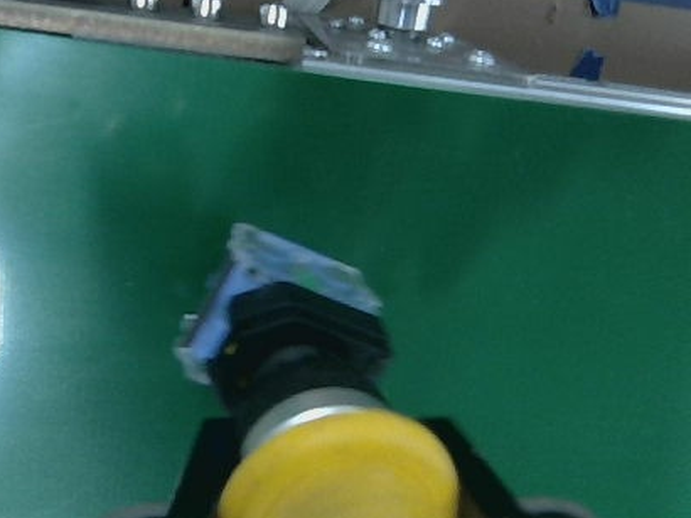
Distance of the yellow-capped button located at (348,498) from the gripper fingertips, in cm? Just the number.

3.3

